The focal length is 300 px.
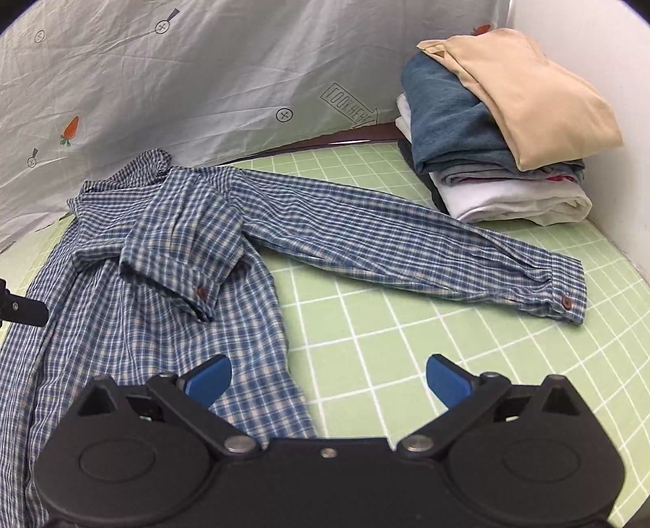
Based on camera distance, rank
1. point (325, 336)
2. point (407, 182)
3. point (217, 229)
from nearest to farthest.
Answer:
point (325, 336)
point (217, 229)
point (407, 182)

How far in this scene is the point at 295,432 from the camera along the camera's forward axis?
0.170 metres

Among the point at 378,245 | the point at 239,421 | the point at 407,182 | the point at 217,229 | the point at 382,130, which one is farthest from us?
the point at 382,130

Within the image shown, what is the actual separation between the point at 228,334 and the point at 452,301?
19.1cm

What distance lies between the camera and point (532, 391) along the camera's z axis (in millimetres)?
75

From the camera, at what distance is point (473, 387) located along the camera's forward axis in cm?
8.5

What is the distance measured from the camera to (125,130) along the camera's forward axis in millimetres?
415

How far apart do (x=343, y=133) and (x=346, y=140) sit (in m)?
0.018

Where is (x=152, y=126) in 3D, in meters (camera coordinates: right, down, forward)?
(-0.332, -0.283, 0.432)

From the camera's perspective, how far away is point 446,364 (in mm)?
107

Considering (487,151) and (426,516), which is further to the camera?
(487,151)

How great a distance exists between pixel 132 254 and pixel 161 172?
1.080ft

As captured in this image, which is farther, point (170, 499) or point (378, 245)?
point (378, 245)

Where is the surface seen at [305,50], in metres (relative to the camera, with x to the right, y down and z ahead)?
(-0.044, -0.371, 0.384)

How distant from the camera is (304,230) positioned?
331 mm

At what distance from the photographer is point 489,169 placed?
295mm

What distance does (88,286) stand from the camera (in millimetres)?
278

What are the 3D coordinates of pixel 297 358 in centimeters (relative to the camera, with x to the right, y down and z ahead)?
(-2.6, 5.8, 22.2)

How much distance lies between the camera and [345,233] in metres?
0.326

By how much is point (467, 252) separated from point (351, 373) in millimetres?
182

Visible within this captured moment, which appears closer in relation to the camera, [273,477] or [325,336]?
[273,477]

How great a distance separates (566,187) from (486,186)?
0.419 ft

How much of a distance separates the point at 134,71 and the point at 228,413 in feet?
1.784
